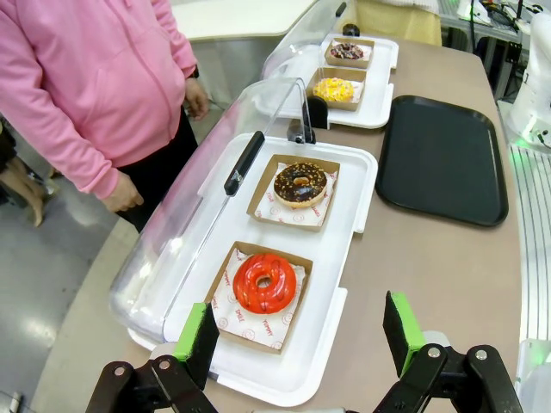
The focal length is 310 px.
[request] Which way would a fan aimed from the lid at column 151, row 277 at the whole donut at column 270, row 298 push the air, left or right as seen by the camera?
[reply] right
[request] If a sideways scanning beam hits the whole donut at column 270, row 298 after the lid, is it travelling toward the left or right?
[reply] right
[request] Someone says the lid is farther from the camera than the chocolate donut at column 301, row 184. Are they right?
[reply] no
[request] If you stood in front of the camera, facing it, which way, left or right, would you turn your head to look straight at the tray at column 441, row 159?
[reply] left
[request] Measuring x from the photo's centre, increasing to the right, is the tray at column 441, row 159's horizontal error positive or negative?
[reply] positive
